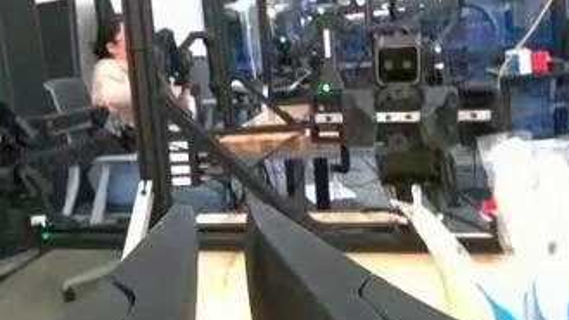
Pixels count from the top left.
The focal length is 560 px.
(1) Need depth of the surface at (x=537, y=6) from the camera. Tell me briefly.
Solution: Estimated at 4385mm.
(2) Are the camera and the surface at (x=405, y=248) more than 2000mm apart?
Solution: no
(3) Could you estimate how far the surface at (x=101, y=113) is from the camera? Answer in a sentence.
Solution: It's roughly 968mm from the lens.
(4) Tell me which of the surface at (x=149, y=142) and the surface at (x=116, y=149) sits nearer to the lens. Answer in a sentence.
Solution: It's the surface at (x=149, y=142).
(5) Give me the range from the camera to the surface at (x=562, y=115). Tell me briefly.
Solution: Somewhere near 4187mm.
